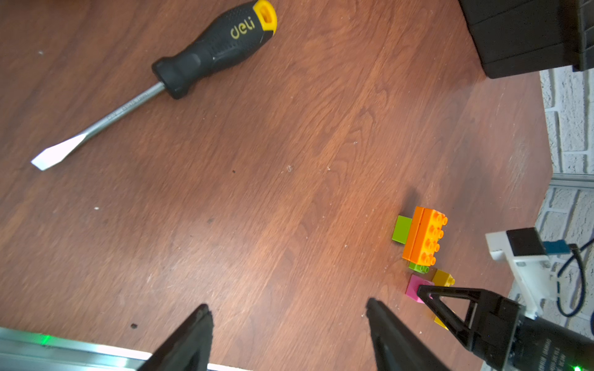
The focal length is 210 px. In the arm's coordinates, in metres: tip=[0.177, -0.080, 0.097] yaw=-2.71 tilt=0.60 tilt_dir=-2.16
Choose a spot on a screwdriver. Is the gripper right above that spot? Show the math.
Screwdriver: at (212, 48)
Spot straight below the gripper: (236, 235)
Gap right in the image ≈ -0.015 m
Gap up in the image ≈ 0.126 m
Image right, in the arm's axes = (cos(yaw), sin(yaw)) = (cos(-2.71), sin(-2.71)) = (-0.908, -0.418)
Image up, in the arm's axes = (-sin(yaw), cos(yaw)) = (0.418, -0.908)
Move = gap right × image right + gap up × image up = -0.015 × (-0.908, -0.418) + 0.126 × (0.418, -0.908) = (0.066, -0.108) m
Goal = tip + move = (0.177, -0.080) + (0.066, -0.108) = (0.243, -0.188) m
Length of the move = √(0.066² + (-0.108)²) = 0.127 m
Lined up (within 0.02 m)? 0.127 ≥ 0.02, so no
